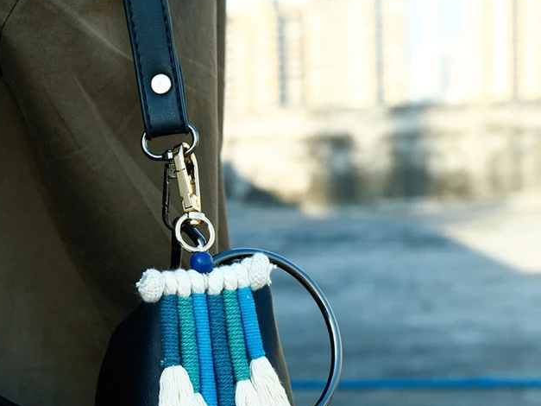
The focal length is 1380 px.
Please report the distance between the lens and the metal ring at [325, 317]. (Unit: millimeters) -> 592 millimeters.
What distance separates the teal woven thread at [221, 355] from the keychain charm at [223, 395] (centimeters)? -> 1.6 centimeters.
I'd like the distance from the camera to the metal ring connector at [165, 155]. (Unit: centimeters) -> 55.5 centimeters.
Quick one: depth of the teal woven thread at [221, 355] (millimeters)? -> 552 millimeters.
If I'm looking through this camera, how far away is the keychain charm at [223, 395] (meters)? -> 0.551 meters.
